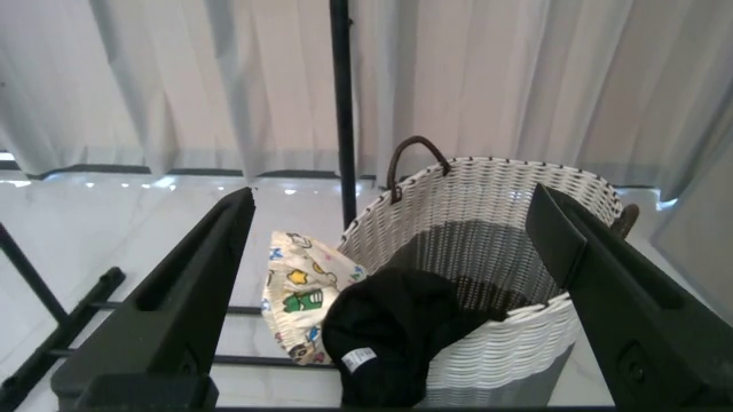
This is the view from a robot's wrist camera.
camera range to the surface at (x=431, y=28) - 116.3 cm
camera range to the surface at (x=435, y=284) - 39.5 cm
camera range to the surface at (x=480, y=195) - 71.8 cm
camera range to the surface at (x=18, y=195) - 140.4 cm
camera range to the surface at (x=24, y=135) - 146.4 cm
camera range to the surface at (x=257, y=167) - 149.2 cm
